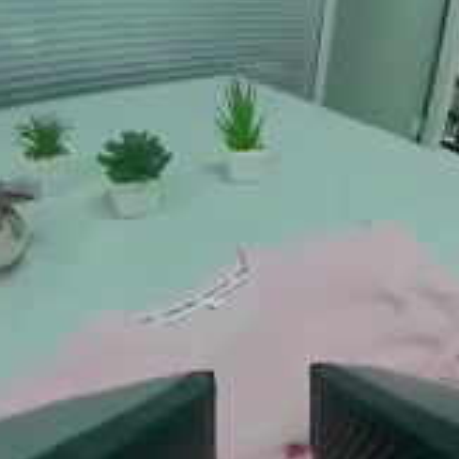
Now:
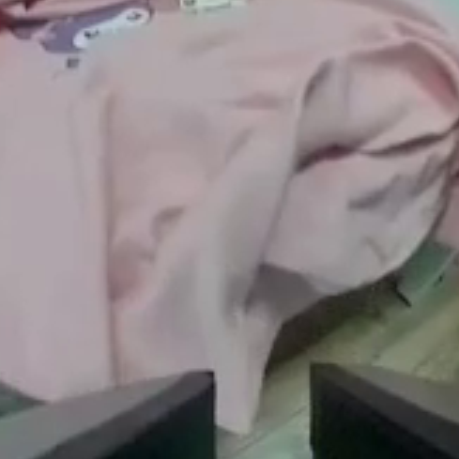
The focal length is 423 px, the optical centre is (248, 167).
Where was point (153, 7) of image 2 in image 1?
out of view
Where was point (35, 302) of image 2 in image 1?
out of view
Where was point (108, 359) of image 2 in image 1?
out of view
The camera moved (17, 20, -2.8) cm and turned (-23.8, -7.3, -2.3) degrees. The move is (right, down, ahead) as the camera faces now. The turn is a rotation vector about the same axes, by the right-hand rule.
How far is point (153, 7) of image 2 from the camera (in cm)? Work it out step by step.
Match in image 1: out of view, so can't triangulate
Estimated depth ≈ 28.7 cm
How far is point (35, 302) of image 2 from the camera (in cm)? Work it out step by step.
Match in image 1: out of view, so can't triangulate
Estimated depth ≈ 13.1 cm
